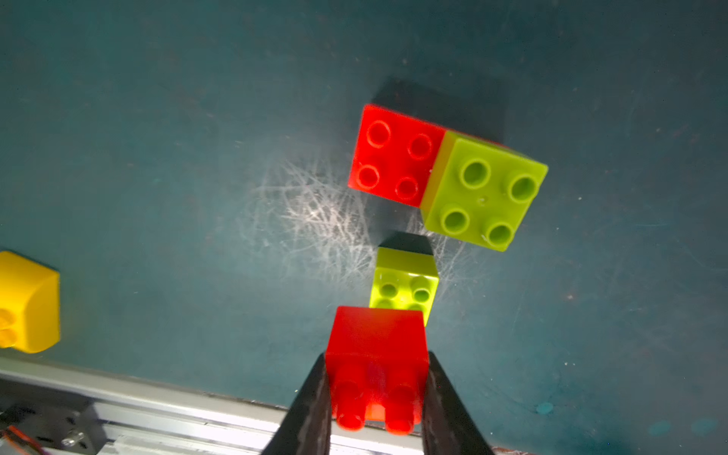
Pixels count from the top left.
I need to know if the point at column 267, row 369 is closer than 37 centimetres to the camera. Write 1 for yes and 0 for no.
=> 1
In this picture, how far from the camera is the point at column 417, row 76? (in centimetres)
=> Estimated at 10.8 centimetres.
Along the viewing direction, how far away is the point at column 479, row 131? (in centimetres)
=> Depth: 11.5 centimetres.
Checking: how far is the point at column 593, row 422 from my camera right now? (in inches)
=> Looks like 7.5 inches.
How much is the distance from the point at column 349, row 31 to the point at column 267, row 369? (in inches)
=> Looks like 8.0 inches.
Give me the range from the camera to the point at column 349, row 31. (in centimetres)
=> The depth is 10.3 centimetres.
